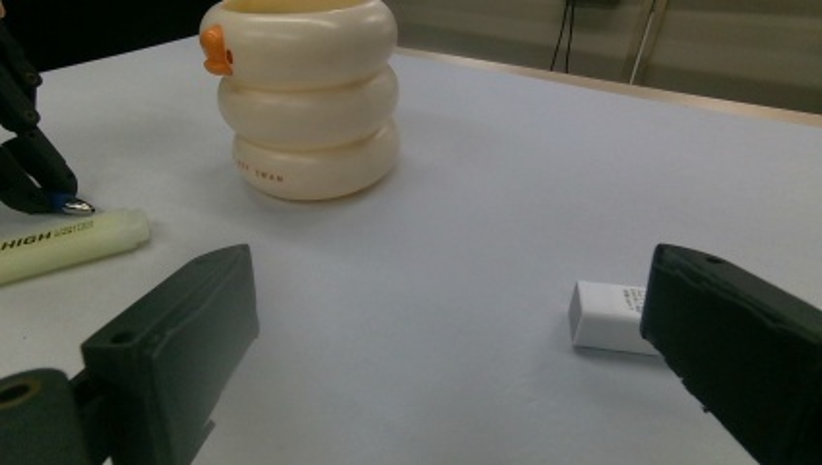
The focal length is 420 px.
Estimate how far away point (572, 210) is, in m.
0.235
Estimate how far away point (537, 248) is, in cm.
21.0
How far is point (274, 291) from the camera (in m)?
0.188
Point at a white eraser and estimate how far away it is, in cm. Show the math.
Position in the image: (605, 305)
Edge pixels: (611, 350), (618, 286)
Apparent size = sqrt((618 - 611)**2 + (350 - 286)**2) = 64 px
True size ~ 2.4 cm
Distance = focal length * true size / apparent size = 420 * 2.4 / 64 = 15.8 cm
